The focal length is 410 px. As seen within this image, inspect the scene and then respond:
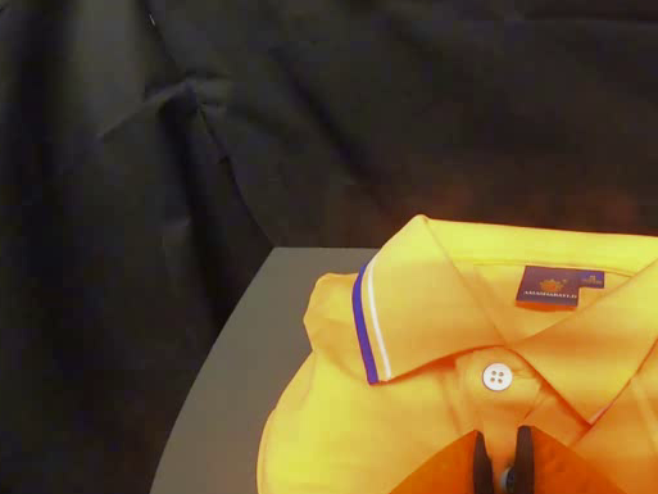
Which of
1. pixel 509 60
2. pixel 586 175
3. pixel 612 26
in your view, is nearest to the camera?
pixel 612 26

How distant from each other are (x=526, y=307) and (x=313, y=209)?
61.4cm

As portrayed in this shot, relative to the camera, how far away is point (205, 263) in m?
0.687

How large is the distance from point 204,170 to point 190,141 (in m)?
0.061

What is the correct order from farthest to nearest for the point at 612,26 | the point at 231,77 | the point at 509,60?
1. the point at 231,77
2. the point at 509,60
3. the point at 612,26

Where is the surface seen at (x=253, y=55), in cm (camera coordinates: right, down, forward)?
(-15.7, -34.1, 59.7)

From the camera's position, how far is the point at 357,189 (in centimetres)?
74.2

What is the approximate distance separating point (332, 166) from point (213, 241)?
9.98 inches

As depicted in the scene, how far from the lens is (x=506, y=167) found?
591 mm

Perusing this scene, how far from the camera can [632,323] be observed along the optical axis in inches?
5.54

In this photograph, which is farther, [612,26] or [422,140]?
[422,140]

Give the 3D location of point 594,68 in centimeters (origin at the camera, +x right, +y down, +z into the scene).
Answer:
(32.1, -28.6, 41.8)

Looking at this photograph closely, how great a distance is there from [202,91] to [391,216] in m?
0.438

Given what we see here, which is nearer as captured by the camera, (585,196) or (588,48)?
(588,48)

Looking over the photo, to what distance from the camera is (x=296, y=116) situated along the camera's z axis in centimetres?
66.0

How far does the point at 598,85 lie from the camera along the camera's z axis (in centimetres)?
43.1

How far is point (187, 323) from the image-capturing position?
2.155 feet

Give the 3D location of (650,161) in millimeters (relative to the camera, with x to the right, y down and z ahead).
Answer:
(460, -161, 464)

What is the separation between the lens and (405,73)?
0.549 m

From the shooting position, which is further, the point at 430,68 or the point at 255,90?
the point at 255,90

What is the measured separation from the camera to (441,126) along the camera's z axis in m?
0.589

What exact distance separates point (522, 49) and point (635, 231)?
16.13 inches

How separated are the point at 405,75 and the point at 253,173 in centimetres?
31.2
